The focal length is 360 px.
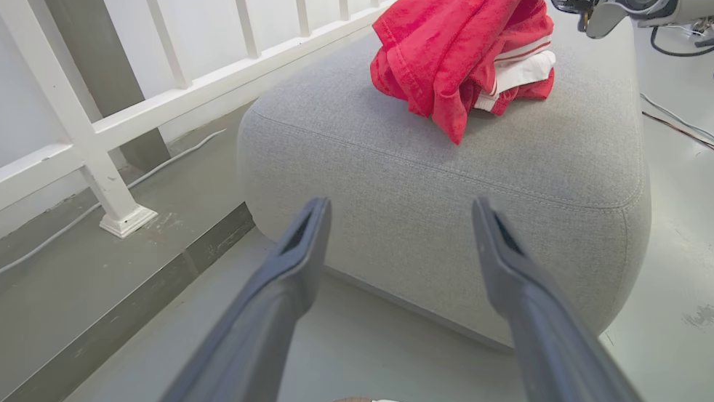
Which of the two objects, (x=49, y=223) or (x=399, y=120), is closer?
(x=399, y=120)

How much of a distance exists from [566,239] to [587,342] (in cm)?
31.1

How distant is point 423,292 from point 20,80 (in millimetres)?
805

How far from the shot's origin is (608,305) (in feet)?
1.151

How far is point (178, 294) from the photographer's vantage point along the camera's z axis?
2.088ft

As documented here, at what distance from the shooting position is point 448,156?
372mm

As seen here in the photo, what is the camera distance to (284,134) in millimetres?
456

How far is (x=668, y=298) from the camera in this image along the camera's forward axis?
1.922 feet

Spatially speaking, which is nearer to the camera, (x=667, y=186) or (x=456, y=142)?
(x=456, y=142)

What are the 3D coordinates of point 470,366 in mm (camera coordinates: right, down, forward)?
(171, 248, 523)

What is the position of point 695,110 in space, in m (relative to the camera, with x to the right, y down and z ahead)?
(1.220, -0.328, 1.131)

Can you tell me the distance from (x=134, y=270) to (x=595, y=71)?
776 millimetres

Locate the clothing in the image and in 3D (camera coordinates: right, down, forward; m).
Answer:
(448, 41), at (0.089, -0.157, 0.336)

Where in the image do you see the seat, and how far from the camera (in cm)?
(433, 158), 37.6 cm

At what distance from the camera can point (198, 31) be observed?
0.910 m

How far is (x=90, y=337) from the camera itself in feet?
1.712

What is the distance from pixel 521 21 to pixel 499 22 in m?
0.044

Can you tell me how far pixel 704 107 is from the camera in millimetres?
1146

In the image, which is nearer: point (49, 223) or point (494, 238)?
point (494, 238)
